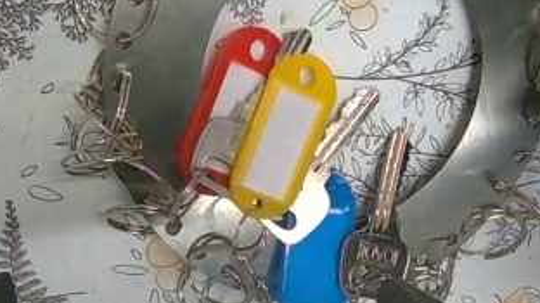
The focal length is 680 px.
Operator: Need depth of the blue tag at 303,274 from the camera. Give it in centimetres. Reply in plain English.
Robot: From the look of it, the blue tag at 303,274 is 20.4 cm from the camera.
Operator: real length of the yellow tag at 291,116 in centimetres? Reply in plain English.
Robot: The overall length of the yellow tag at 291,116 works out to 4.8 cm.
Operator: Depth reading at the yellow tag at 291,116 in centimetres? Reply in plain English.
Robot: Relative to the camera, the yellow tag at 291,116 sits at a depth of 19.2 cm.
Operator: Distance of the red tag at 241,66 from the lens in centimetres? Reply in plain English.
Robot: The red tag at 241,66 sits 18.8 cm from the camera.
